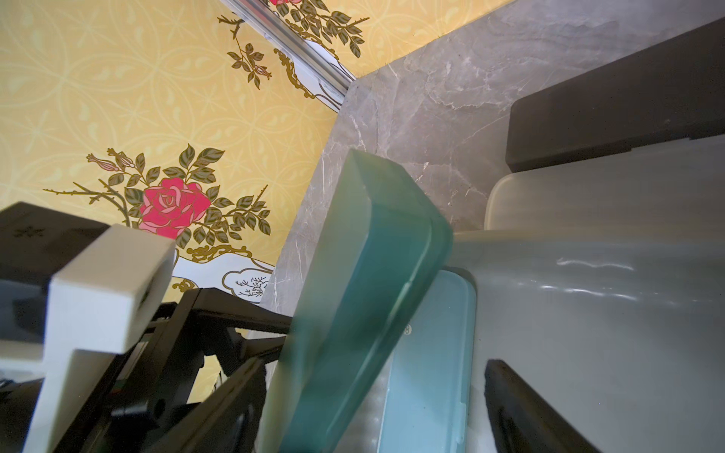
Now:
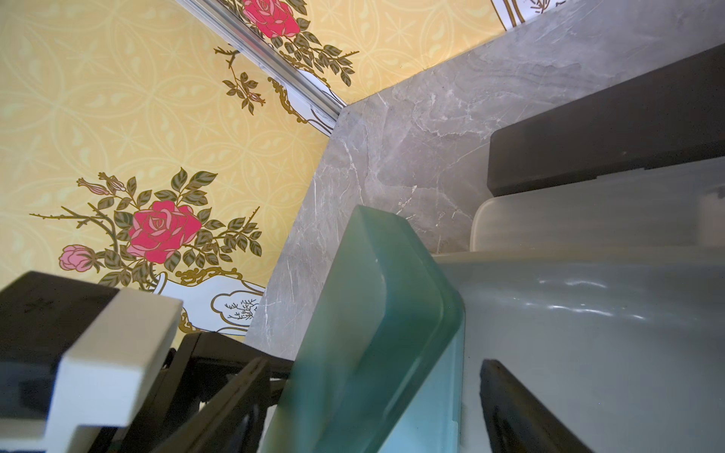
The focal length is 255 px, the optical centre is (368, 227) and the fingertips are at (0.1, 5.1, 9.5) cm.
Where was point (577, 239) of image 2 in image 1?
[603, 217]
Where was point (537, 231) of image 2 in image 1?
[559, 210]
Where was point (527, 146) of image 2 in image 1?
[552, 115]
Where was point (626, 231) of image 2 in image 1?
[660, 209]
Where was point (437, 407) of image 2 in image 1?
[445, 387]
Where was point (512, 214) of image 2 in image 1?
[532, 192]
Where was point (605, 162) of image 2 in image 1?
[644, 132]
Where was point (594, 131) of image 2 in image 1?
[631, 97]
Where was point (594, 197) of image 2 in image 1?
[626, 172]
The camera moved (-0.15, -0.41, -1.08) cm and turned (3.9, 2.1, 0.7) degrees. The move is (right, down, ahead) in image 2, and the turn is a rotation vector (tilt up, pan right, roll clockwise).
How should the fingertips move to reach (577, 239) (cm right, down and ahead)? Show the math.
Match in image 1: (603, 217)
Lens distortion: small
Corrected for the turn = (603, 217) rotated by (-3.9, -2.1, -0.7) degrees = (586, 232)
Disparity in x = 586 − 577 = 9 px, too small to triangulate
Depth ≈ 19.3 cm
Right of the camera = (x − centre x) × depth ÷ focal length = (577 − 368) × 19.3 ÷ 255 = 15.8 cm
Down from the camera = (y − centre y) × depth ÷ focal length = (239 − 227) × 19.3 ÷ 255 = 0.9 cm
From the fingertips = (right, down, depth) − fingertips = (15.8, 0.9, 19.3) − (0.1, 5.1, 9.5) = (15.7, -4.2, 9.8) cm
Would the fingertips close on that exact spot? no
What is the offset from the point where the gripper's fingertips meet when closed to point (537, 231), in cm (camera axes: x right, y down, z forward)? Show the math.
Match in image 1: (559, 210)
Lens distortion: small
Corrected for the turn = (559, 210) rotated by (-3.9, -2.1, -0.7) degrees = (544, 225)
Disparity in x = 544 − 537 = 7 px, too small to triangulate
Depth ≈ 21.5 cm
Right of the camera = (x − centre x) × depth ÷ focal length = (537 − 368) × 21.5 ÷ 255 = 14.2 cm
Down from the camera = (y − centre y) × depth ÷ focal length = (231 − 227) × 21.5 ÷ 255 = 0.3 cm
From the fingertips = (right, down, depth) − fingertips = (14.2, 0.3, 21.5) − (0.1, 5.1, 9.5) = (14.1, -4.8, 12.0) cm
Would the fingertips close on that exact spot? no
